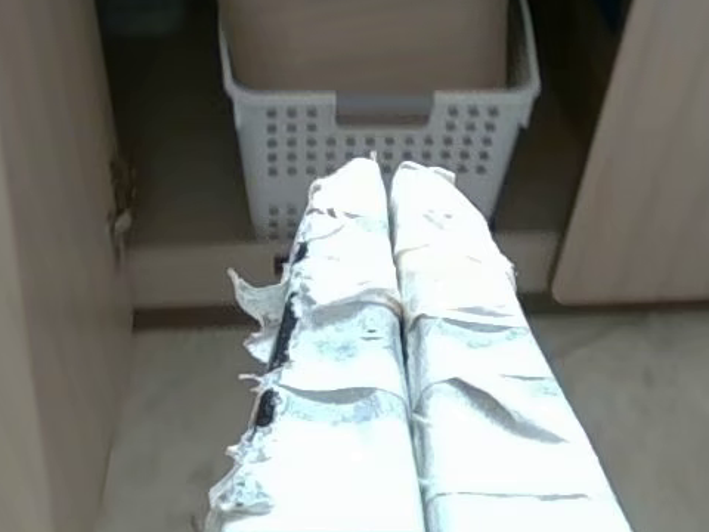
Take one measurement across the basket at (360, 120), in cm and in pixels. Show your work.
Actual size ≈ 24.8 cm
Opposite edges: (240, 142), (538, 89)
Size in the image = √((538 − 240)² + (142 − 89)²) = 303 px
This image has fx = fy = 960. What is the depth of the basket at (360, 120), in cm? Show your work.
Distance = focal length × actual size ÷ size in the image = 960 × 24.8 ÷ 303 = 78.6 cm
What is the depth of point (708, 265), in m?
0.89
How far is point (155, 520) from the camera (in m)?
0.81
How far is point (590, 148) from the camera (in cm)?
78.7
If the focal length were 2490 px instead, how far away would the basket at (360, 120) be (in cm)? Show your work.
Distance = focal length × actual size ÷ size in the image = 2490 × 24.8 ÷ 303 = 203.8 cm
